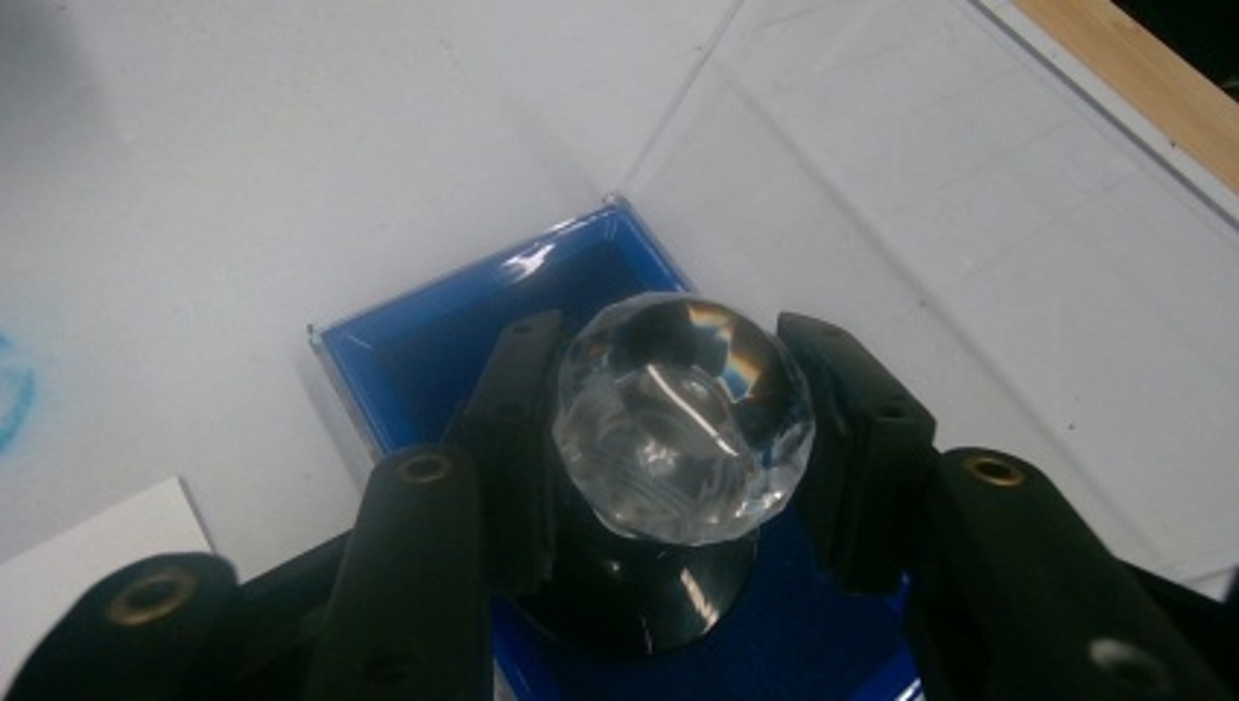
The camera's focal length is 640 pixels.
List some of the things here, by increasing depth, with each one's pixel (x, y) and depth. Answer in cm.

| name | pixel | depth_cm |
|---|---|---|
| black round base | [609, 594] | 12.4 |
| white paper | [39, 585] | 12.7 |
| blue box | [401, 369] | 14.4 |

